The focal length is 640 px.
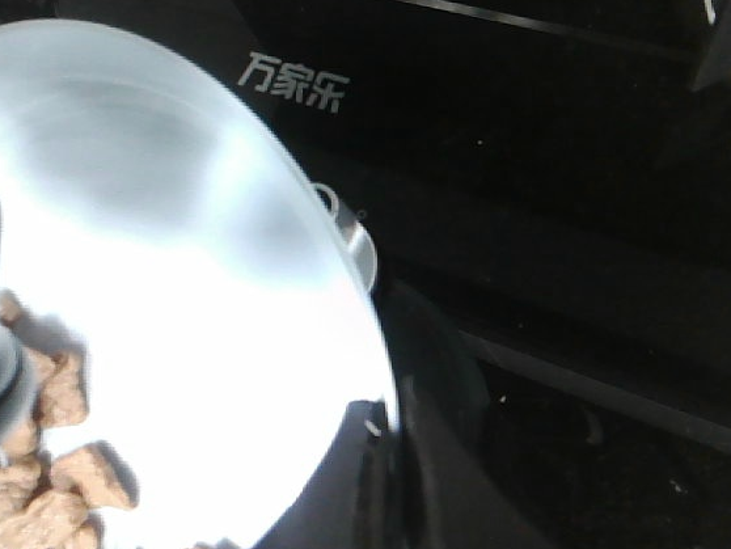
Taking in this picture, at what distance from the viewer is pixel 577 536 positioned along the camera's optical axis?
0.188 m

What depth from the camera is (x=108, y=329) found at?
0.575 ft

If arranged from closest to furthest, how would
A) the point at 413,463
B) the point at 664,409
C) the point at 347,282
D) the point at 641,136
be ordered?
the point at 413,463
the point at 347,282
the point at 664,409
the point at 641,136

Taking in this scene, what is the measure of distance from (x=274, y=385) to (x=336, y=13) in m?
0.162

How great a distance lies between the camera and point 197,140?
143 millimetres

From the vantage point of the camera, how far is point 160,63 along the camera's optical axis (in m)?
0.137

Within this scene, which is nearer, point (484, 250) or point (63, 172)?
point (63, 172)

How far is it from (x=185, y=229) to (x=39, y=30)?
5.1 centimetres

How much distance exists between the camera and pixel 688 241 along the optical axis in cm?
19.8

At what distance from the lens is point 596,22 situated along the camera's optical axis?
0.223 m

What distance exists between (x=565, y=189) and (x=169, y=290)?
0.423 feet

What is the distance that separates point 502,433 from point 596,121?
0.107 meters

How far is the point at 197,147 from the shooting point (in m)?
0.144

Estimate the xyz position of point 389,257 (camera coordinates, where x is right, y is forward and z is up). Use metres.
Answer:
(0.008, 0.222, 0.006)

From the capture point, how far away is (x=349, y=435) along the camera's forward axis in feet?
0.319

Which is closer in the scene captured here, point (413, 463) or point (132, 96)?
point (413, 463)

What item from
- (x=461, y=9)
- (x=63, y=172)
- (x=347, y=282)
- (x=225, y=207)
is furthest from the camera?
(x=461, y=9)

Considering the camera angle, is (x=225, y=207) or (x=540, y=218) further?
(x=540, y=218)

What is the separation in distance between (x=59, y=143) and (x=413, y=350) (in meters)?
0.119

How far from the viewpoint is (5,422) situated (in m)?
0.148

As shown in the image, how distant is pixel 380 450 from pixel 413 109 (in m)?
0.165

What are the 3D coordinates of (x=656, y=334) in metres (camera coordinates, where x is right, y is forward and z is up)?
(0.088, 0.194, -0.018)

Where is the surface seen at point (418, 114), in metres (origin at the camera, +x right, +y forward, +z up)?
(0.019, 0.233, 0.058)
